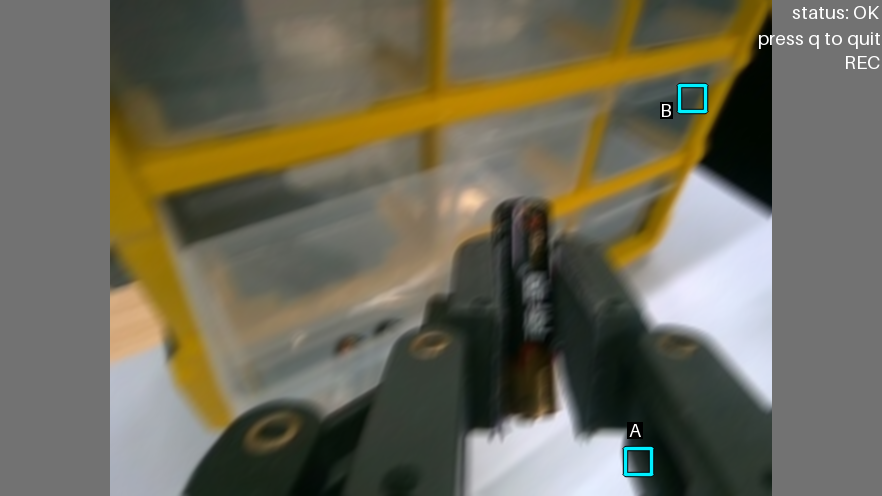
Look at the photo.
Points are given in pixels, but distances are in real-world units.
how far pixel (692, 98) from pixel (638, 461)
0.336 m.
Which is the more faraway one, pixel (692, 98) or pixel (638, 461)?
Pixel (692, 98).
